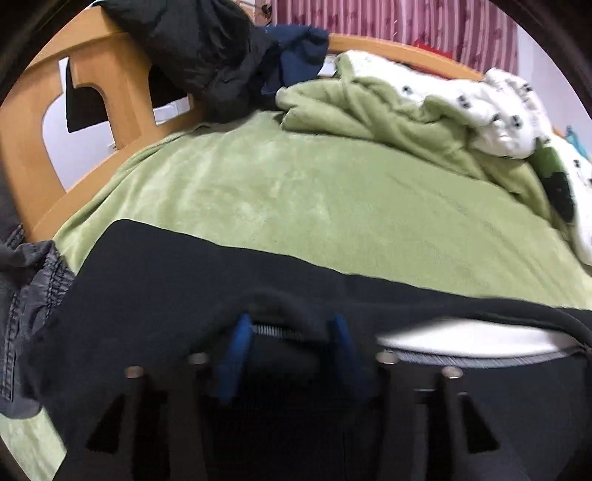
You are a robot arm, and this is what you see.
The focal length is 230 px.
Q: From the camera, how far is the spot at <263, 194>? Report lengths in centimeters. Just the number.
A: 24.9
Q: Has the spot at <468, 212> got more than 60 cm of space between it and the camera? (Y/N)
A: N.
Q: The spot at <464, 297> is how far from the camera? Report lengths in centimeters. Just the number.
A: 15.7
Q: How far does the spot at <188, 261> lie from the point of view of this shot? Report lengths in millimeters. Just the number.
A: 179
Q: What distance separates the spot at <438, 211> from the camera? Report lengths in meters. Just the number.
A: 0.243
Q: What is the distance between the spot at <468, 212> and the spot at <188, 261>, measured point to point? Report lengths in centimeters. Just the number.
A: 35.3
